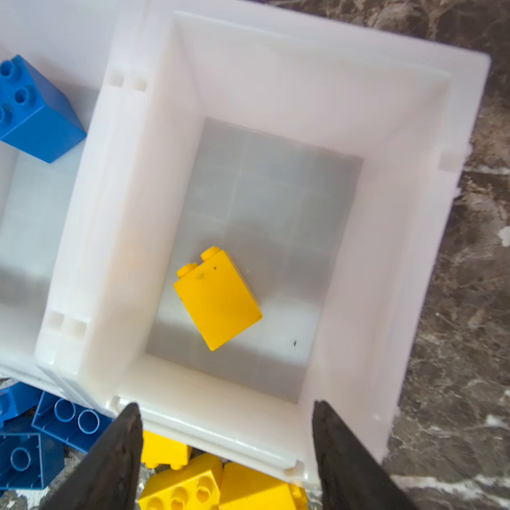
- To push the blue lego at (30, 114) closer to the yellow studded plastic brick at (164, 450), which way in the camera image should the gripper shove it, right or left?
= right
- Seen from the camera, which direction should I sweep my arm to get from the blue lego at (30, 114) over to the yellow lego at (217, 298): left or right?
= right
